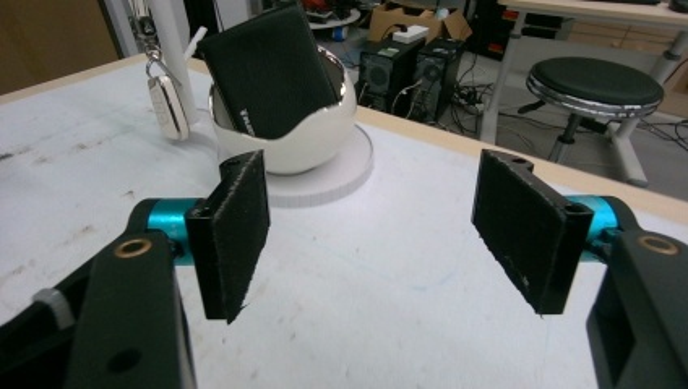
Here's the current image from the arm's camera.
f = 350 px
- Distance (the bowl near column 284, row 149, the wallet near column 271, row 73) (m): 0.069
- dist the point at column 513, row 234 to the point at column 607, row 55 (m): 1.839
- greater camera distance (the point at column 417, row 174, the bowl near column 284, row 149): point at column 417, row 174
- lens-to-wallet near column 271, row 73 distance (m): 0.306
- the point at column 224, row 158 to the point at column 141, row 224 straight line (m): 0.296
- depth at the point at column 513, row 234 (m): 0.093
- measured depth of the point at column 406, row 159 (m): 0.393
